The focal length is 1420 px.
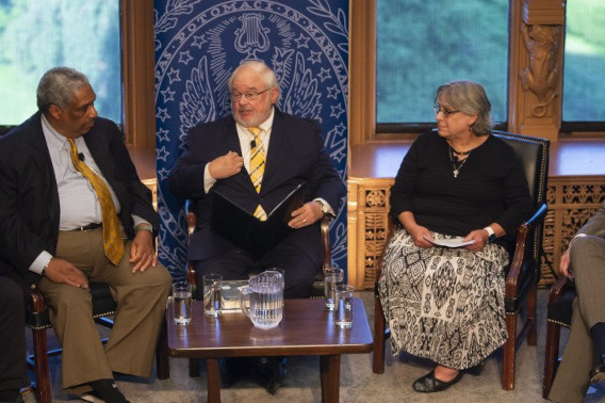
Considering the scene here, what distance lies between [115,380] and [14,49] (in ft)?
7.85

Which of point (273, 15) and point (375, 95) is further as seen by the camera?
point (375, 95)

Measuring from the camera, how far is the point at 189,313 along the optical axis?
5.32m

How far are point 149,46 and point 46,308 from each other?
2.23 meters

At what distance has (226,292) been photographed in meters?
5.37

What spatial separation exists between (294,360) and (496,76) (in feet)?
7.74

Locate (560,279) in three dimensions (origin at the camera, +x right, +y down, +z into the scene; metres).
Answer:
(1.04, 0.32, 5.75)

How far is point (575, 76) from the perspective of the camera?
7805 mm

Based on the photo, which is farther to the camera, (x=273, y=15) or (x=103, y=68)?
(x=103, y=68)

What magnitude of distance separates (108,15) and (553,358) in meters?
3.15

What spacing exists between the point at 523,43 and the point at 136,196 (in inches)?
102

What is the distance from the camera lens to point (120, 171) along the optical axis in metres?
5.96

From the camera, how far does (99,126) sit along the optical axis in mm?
5915

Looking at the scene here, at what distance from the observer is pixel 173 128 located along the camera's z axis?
6.32 metres

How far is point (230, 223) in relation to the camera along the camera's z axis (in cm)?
586

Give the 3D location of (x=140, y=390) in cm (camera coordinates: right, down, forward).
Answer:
(-68, 79, 590)

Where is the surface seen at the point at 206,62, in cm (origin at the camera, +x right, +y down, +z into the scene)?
(-43, -62, 627)

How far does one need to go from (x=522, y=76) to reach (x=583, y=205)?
0.93m

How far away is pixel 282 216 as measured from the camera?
5.87 m

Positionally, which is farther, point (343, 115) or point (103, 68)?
point (103, 68)

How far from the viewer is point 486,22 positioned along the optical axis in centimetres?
770
